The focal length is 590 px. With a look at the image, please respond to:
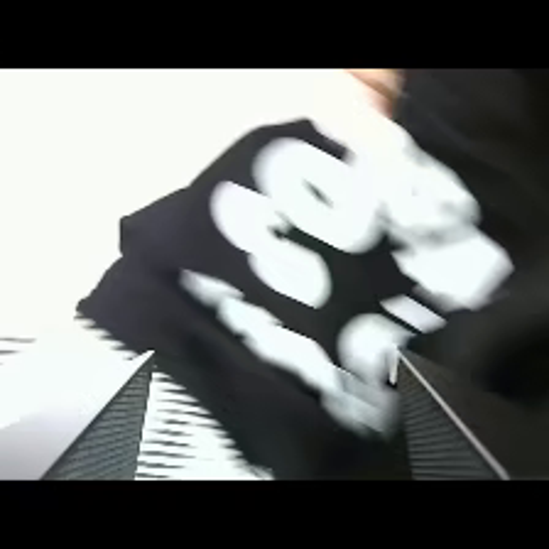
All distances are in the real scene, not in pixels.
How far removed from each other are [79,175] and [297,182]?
14.6 centimetres

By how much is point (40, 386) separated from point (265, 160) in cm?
21.0

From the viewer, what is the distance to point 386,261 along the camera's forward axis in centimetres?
41.6

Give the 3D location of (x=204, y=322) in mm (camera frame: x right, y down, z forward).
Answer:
(-34, 25, 383)

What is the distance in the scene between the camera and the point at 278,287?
1.288 feet

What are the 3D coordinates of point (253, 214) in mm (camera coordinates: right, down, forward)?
(-2, -47, 397)

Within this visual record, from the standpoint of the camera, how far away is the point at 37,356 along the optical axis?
0.371 metres

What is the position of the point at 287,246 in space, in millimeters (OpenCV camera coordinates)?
(21, -26, 401)

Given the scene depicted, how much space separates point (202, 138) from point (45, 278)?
139mm

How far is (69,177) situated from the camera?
37.3cm

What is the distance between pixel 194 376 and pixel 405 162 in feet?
0.719

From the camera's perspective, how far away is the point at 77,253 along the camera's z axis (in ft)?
1.239

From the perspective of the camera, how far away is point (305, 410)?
1.252 feet

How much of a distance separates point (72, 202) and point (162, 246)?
0.064 metres

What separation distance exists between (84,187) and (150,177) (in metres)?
0.043

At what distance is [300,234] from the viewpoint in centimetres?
40.4

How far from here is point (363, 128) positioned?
437mm

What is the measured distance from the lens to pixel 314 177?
413 millimetres
